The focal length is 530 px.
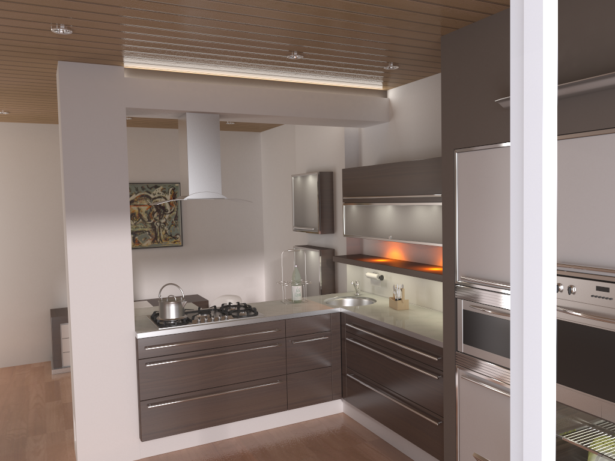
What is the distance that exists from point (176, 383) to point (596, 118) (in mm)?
3029

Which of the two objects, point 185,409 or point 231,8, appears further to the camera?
point 185,409

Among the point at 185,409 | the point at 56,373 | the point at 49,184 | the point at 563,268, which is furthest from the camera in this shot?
the point at 49,184

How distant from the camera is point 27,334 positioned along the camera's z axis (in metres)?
5.99

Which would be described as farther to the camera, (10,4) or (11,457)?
(11,457)

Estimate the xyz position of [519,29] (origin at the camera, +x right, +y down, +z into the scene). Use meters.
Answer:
(0.22, -0.20, 0.54)

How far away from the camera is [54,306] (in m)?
6.11

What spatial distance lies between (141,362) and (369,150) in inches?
104

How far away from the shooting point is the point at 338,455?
12.2ft

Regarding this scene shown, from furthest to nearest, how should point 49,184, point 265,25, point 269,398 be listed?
point 49,184 → point 269,398 → point 265,25

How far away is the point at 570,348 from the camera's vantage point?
2.39 metres

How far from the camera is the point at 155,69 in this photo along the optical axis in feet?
12.0

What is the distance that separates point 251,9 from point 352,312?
2412 mm

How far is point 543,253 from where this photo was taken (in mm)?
517

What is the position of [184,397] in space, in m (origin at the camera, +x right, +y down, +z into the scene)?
(-0.87, 1.18, 3.76)

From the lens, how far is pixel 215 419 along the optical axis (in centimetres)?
388

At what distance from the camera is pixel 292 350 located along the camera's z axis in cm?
413

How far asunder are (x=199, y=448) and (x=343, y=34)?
2.99 m

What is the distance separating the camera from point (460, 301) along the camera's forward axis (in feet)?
9.86

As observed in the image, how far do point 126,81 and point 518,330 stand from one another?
11.5 feet

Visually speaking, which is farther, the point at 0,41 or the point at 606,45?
the point at 0,41

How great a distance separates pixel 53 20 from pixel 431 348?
9.13ft

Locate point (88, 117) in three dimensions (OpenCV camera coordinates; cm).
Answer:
(-143, -74, 348)
